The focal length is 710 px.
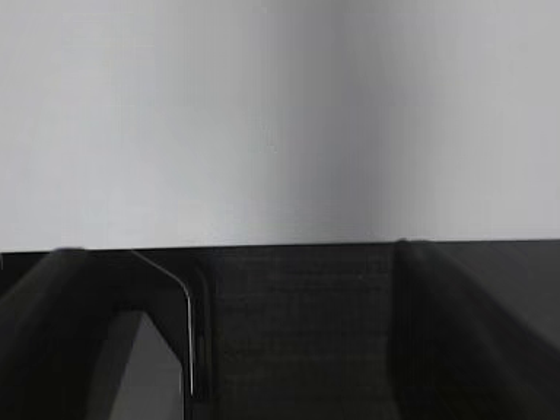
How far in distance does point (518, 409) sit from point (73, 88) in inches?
10.29

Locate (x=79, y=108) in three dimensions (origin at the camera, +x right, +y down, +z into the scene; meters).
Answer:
(-0.086, -0.044, 0.303)

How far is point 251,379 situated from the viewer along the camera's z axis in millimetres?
1030

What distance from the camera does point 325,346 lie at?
1.031 m

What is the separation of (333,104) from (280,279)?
0.702m

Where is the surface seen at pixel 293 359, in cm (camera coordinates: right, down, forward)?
(1.9, 20.9, 103.1)

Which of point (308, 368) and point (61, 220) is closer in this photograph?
point (61, 220)

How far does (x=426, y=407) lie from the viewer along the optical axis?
0.105 m

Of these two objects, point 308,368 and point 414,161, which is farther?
point 308,368

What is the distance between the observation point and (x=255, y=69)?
0.305m

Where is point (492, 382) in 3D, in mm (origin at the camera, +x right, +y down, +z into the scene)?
(23, 19, 81)

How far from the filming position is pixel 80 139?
1.004 ft

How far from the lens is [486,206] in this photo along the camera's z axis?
1.078 ft

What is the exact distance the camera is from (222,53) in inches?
11.89

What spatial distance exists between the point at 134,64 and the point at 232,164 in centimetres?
6.0

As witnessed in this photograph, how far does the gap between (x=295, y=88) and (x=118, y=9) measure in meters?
0.082

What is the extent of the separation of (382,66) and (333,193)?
2.36 inches

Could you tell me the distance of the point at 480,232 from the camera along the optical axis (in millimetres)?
331

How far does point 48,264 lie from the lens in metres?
0.109

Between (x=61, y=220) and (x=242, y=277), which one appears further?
(x=242, y=277)
